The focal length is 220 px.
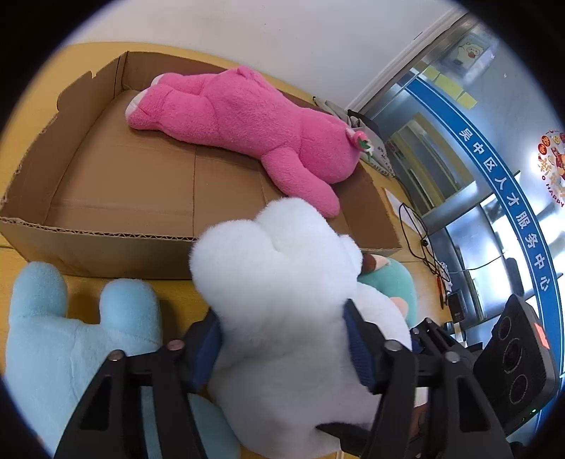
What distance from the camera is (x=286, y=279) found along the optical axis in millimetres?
96

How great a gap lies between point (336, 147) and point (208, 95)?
183 mm

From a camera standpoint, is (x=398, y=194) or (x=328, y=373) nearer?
(x=328, y=373)

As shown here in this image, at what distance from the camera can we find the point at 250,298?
89 mm

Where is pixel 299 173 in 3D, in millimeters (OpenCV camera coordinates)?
(22, -90, 274)

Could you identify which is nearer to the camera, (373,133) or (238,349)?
(238,349)

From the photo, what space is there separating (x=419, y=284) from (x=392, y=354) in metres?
0.452

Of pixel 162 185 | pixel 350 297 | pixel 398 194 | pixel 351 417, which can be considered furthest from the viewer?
pixel 398 194

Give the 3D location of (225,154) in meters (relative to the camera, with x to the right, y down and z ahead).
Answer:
(-0.078, -0.120, 0.272)

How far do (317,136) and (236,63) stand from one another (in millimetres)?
587

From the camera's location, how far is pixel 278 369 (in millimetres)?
94

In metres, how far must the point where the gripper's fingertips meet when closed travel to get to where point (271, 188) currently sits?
0.189

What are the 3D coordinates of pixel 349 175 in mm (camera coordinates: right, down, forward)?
(104, -104, 319)

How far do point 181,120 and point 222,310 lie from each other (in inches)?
9.23

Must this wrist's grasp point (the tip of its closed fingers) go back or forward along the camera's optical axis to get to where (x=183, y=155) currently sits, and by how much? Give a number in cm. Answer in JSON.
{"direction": "forward", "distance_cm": 10.2}

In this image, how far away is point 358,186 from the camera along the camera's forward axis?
0.340 meters

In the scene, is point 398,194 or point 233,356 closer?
point 233,356

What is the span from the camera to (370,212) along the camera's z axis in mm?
322

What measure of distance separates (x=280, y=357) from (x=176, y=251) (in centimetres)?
8.7

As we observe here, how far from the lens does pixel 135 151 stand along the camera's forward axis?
7.73 inches

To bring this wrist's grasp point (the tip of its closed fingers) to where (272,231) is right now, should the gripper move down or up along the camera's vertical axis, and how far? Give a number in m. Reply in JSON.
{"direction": "up", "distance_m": 0.040}

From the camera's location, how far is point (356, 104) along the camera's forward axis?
81.6 cm

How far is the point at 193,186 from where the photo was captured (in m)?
0.221

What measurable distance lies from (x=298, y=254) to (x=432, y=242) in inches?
30.37

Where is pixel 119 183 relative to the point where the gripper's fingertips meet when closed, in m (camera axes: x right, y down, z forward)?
(-0.165, -0.095, 0.041)

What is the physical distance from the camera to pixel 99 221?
144 millimetres

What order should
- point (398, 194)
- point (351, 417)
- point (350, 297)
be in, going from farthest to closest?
point (398, 194) → point (350, 297) → point (351, 417)
